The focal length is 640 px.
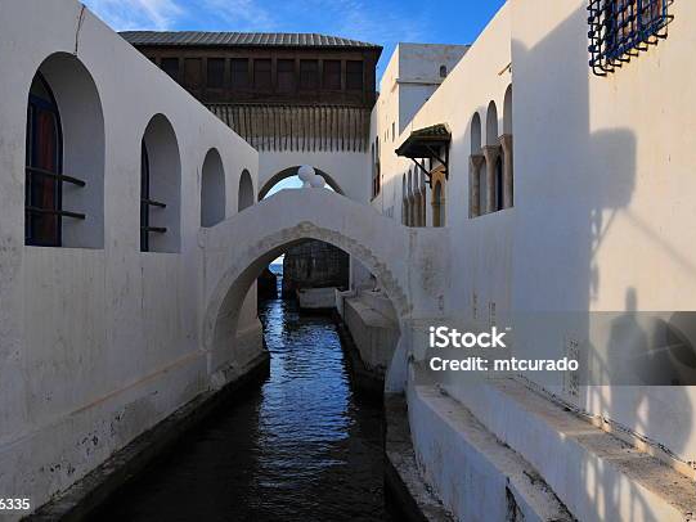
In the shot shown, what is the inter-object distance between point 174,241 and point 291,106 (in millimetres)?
13596

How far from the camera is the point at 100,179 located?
732 centimetres

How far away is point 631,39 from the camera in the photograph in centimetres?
407

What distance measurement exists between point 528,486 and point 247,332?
391 inches

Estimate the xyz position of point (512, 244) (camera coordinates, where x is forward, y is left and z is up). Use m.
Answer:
(7.04, -1.81, 0.18)

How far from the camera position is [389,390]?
10208 mm

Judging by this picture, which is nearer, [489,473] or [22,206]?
[489,473]

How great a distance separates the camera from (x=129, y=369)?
25.9 feet

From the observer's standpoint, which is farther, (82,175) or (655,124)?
(82,175)

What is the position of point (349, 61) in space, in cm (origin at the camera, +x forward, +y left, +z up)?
(2288, -4, 715)

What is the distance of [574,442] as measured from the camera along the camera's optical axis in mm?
4034

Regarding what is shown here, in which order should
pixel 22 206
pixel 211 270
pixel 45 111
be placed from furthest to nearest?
pixel 211 270
pixel 45 111
pixel 22 206

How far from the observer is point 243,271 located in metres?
10.8

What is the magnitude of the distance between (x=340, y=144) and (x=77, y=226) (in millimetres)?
17569

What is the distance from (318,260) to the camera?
3511 cm

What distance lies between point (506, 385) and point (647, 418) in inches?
80.4

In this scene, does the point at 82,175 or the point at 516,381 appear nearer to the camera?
the point at 516,381

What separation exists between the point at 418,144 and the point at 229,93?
42.8 feet

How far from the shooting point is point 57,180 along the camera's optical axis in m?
7.26

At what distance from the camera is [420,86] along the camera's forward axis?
18.7 metres

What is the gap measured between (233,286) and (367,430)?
329cm

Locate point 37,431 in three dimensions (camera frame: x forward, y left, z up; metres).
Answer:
(5.67, 2.76, -1.52)

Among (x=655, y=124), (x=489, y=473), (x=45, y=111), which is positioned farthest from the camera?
(x=45, y=111)
